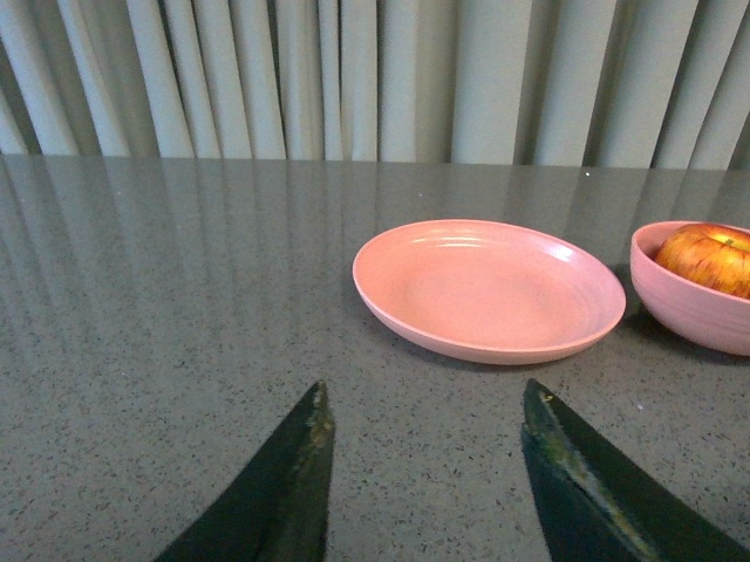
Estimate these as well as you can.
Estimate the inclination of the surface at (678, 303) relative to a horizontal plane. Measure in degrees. 71°
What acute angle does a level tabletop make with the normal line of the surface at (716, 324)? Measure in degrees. 22°
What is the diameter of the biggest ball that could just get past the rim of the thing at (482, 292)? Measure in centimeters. 19.2 cm
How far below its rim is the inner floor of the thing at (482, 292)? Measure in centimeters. 2.4 cm
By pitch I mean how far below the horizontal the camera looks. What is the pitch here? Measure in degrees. 28°
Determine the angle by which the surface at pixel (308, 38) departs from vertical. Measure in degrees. 8°
